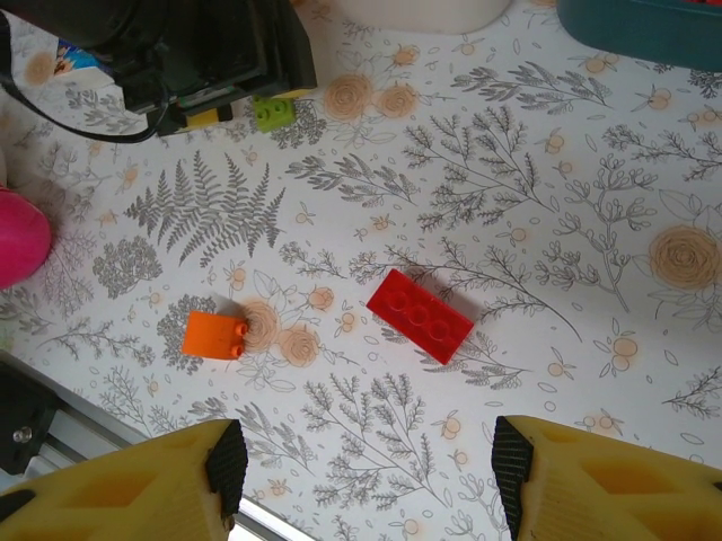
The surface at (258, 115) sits 356 millimeters from the camera.
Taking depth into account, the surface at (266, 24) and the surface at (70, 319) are 308 millimeters apart.
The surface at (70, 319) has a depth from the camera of 389 millimeters.
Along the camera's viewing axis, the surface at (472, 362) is 287 millimeters out.
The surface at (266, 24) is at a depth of 261 millimeters.
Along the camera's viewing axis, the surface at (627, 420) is 256 millimeters out.
